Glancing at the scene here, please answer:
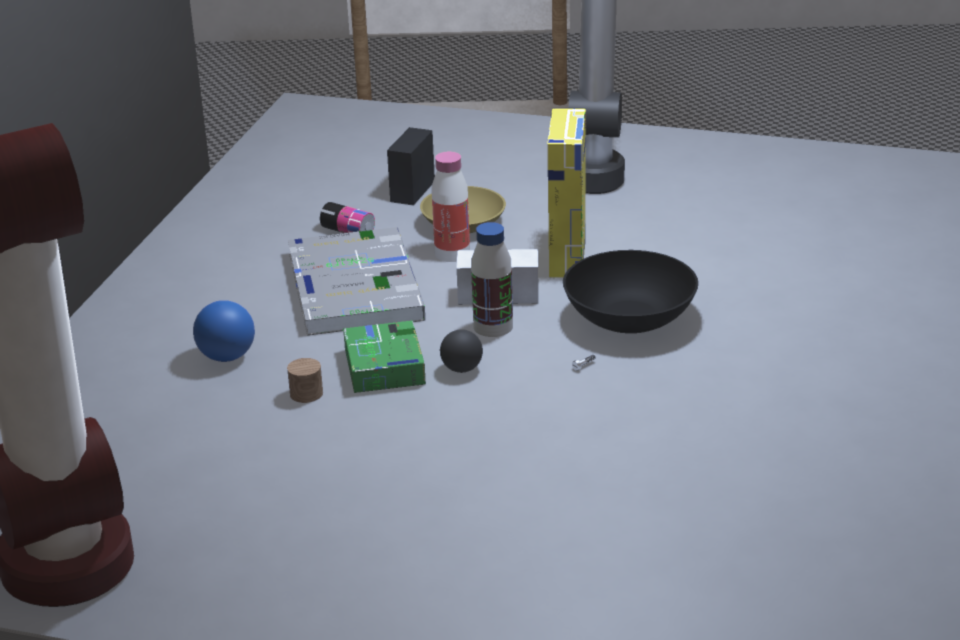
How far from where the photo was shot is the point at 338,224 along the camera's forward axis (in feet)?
7.126

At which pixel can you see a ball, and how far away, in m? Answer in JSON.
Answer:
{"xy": [223, 331], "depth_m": 1.896}

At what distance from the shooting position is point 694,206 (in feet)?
7.291

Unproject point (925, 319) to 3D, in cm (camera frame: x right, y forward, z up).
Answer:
(49.3, 196.8, 0.1)

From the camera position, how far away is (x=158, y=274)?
2.114 metres

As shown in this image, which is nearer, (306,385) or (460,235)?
(306,385)

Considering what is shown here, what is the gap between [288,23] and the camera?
16.439 feet

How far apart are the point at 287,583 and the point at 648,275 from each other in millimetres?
629

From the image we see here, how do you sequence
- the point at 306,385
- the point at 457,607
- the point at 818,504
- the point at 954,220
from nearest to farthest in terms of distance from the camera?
1. the point at 457,607
2. the point at 818,504
3. the point at 306,385
4. the point at 954,220

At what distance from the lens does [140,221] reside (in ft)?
8.160

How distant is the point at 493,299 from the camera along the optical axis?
6.368 feet

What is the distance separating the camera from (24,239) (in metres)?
1.402

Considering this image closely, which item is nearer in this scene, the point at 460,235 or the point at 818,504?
the point at 818,504

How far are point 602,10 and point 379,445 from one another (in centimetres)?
69.3

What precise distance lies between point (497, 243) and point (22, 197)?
0.654m

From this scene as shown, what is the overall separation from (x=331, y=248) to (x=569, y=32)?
9.896 ft

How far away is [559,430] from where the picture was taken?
180.3 cm

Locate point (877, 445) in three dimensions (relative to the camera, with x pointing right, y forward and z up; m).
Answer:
(0.394, 1.762, -0.124)
